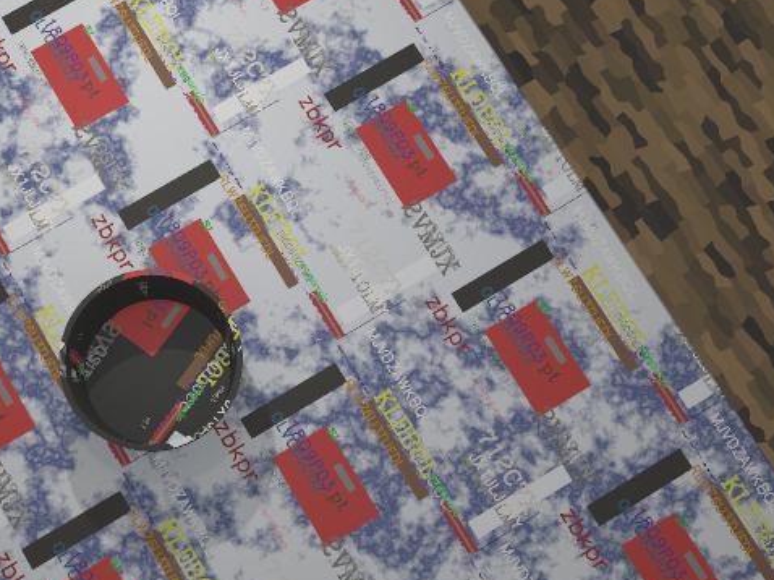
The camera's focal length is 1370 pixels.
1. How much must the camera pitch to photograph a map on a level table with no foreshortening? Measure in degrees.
13
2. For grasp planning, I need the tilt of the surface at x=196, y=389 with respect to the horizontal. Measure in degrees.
0
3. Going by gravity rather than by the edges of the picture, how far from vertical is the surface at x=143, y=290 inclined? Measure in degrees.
7
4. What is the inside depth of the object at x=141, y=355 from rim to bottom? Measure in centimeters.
5
